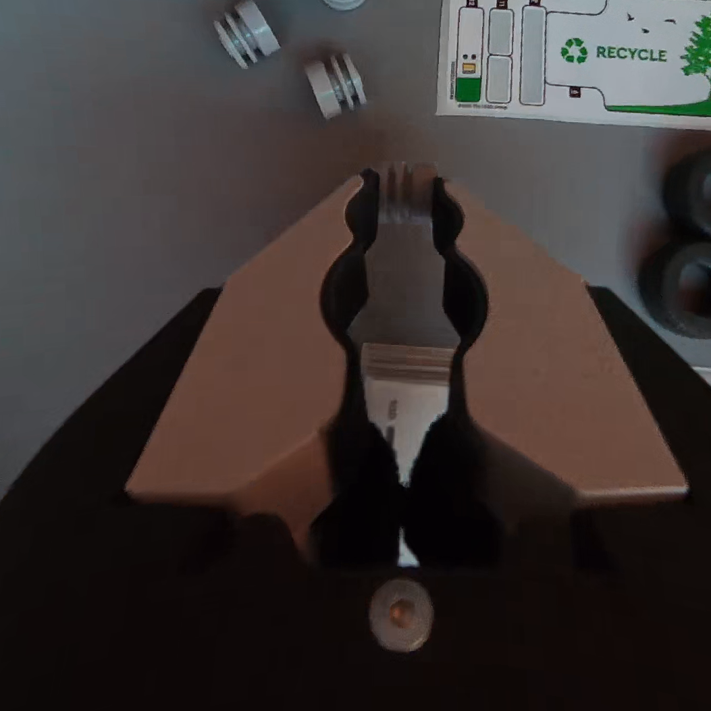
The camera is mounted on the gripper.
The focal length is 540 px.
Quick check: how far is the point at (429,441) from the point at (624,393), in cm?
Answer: Approx. 9.8 cm
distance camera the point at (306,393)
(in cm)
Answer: Approx. 8.0 cm
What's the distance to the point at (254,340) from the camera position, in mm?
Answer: Approx. 88 mm
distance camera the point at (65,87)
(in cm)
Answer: Approx. 17.4 cm
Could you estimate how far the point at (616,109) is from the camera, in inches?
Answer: Approx. 6.2 in
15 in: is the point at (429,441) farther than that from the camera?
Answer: No
